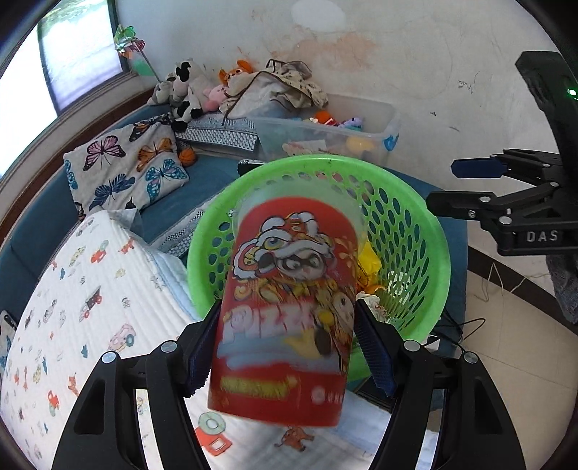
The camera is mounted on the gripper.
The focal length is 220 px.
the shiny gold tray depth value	can't see any shiny gold tray
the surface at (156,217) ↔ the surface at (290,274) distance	85.3 cm
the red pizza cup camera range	7.9 cm
